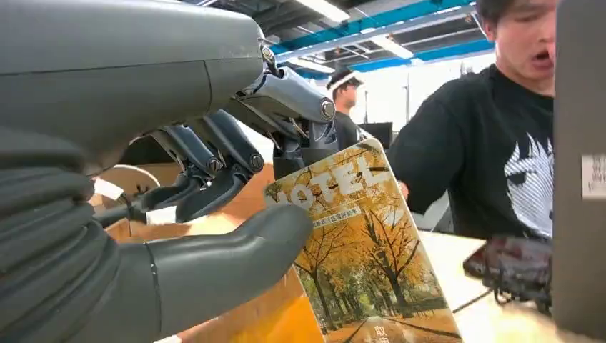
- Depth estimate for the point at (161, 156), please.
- 94.4 cm
